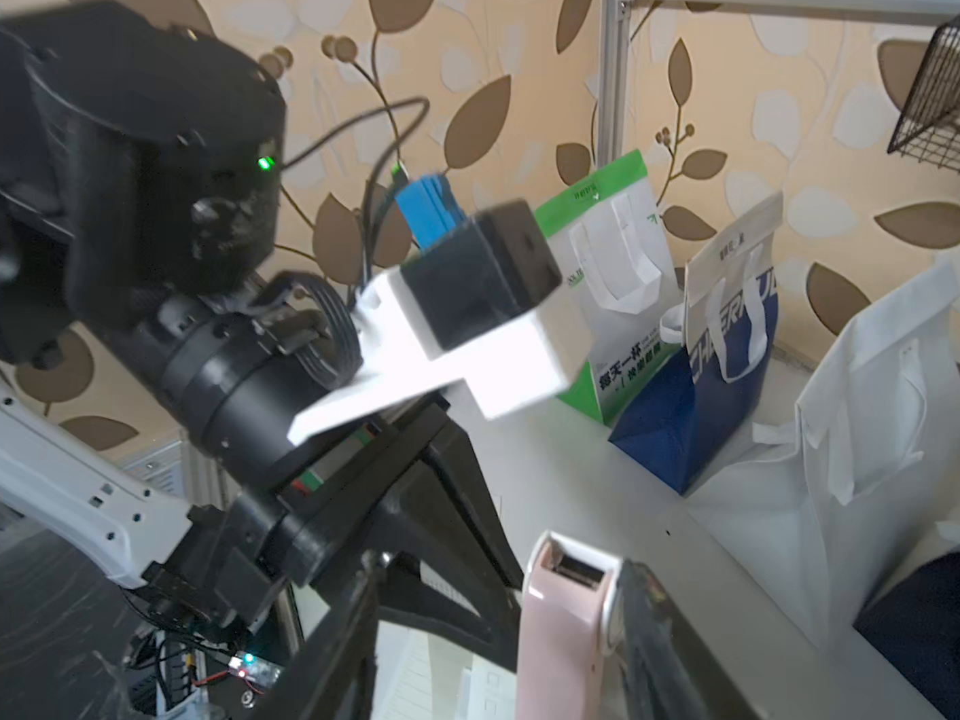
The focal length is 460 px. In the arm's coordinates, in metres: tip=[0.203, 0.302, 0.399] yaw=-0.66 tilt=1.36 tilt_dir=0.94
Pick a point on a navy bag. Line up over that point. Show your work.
Navy bag: pixel (696, 401)
Where the gripper would land: (525, 716)
Gap right in the image ~ 0.169 m
Gap up in the image ~ 0.278 m
Image right, in the arm's axes = (cos(yaw), sin(yaw)) = (cos(-0.66), sin(-0.66)) = (0.790, -0.613)
Image up, in the arm's axes = (-sin(yaw), cos(yaw)) = (0.613, 0.790)
Move = gap right * image right + gap up * image up = 0.169 * (0.790, -0.613) + 0.278 * (0.613, 0.790) = (0.304, 0.116) m
Target = tip + move = (0.203, 0.302) + (0.304, 0.116) = (0.507, 0.418) m
Length of the move = sqrt(0.304**2 + 0.116**2) = 0.325 m
Already lined up (within 0.02 m)? 0.325 >= 0.02, so no
